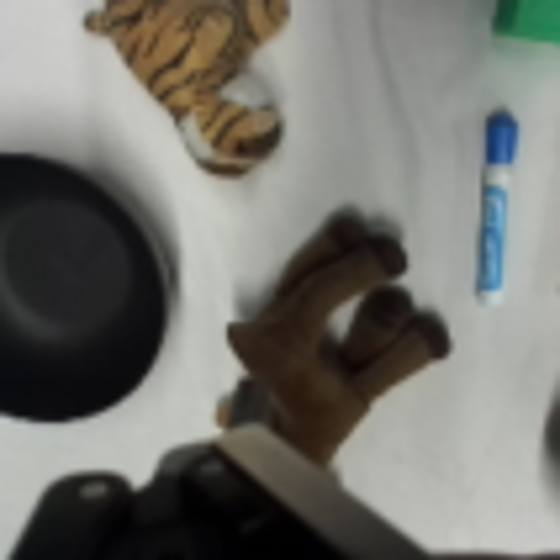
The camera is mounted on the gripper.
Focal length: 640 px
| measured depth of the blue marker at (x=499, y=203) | 0.411 m |
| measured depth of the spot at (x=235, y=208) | 0.444 m |
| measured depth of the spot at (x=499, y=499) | 0.494 m |
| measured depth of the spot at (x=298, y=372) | 0.422 m |
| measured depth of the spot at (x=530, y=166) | 0.416 m |
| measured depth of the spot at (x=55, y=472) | 0.522 m |
